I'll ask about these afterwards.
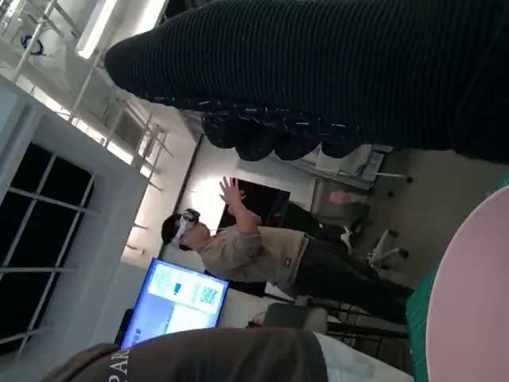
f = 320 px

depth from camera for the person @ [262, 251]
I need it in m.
1.69 metres.
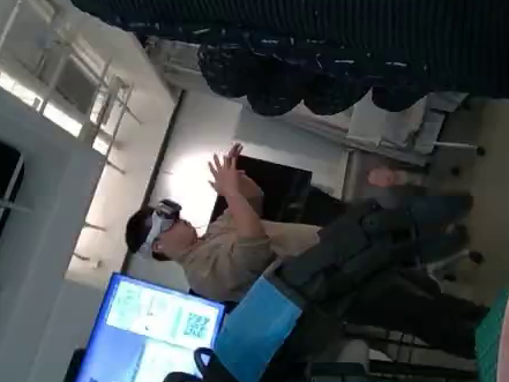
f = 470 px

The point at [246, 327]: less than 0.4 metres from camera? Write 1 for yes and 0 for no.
1
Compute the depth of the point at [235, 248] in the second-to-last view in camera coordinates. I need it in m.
That's 1.66 metres.
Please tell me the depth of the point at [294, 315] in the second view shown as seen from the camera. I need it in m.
Roughly 0.23 metres.
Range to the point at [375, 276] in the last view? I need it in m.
0.25 metres or so.
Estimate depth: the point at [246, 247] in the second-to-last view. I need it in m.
1.63 metres.
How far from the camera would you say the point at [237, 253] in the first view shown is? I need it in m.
Looks like 1.67 metres.
